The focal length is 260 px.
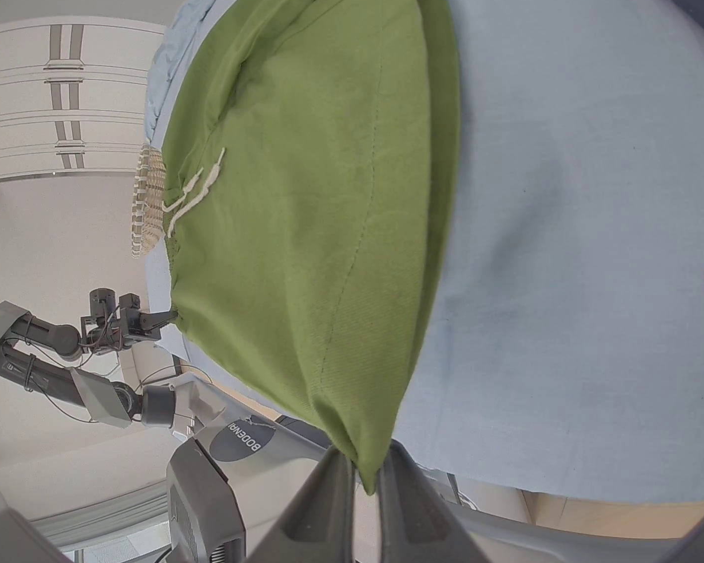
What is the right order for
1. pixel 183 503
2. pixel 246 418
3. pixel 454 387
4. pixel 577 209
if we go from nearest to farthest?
1. pixel 577 209
2. pixel 454 387
3. pixel 183 503
4. pixel 246 418

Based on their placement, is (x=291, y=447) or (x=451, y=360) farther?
(x=291, y=447)

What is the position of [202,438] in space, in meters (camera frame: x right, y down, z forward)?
(-0.173, 0.174, 0.236)

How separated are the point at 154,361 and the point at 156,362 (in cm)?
2.9

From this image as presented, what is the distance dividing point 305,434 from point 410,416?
15.3 cm

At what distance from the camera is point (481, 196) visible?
9.7 centimetres

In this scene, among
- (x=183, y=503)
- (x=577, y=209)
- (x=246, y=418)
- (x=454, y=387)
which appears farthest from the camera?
(x=246, y=418)

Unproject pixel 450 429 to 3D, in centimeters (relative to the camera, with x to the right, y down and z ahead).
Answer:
(4.8, 7.2, 10.9)

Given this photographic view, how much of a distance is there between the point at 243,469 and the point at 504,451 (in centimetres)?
21.0

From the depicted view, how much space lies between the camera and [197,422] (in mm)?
364

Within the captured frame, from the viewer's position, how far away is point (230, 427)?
0.820ft

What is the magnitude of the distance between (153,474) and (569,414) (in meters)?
3.836

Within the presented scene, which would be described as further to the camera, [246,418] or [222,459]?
[246,418]

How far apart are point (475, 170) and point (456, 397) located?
101 mm

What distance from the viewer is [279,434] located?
228 millimetres

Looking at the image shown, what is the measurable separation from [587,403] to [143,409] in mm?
609

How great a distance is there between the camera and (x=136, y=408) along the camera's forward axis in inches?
13.89

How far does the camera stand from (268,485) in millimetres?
170

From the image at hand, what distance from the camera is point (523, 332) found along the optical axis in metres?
0.087

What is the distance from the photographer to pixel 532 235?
8.4 cm

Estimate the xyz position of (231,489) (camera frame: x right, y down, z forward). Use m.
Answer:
(-0.103, 0.170, 0.161)

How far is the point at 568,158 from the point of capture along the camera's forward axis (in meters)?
0.073

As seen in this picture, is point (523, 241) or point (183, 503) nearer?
point (523, 241)
